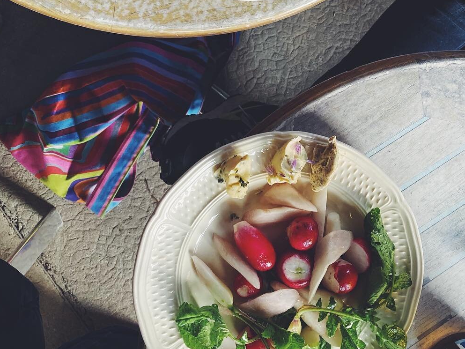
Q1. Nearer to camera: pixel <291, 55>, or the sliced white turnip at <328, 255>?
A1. The sliced white turnip at <328, 255>.

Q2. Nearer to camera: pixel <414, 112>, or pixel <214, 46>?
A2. Pixel <414, 112>.

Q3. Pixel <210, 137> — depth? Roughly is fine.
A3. 34 inches.

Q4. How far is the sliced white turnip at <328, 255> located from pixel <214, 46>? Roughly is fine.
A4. 13 inches.

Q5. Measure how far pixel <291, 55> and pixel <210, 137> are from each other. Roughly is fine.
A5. 7 inches.

